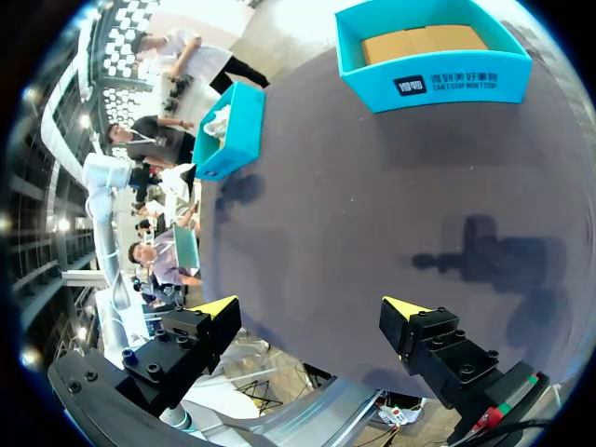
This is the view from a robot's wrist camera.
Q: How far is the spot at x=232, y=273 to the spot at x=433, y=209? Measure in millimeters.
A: Roughly 722 millimeters.
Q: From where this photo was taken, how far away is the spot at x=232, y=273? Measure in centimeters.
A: It's about 73.3 centimeters away.
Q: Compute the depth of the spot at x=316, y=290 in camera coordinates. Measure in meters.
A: Its depth is about 0.467 meters.
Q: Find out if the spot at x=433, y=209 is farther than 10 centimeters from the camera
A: yes
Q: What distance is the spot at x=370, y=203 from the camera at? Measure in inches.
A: The depth is 15.1 inches.
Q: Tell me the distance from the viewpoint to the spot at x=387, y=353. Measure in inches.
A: Looks like 13.4 inches.
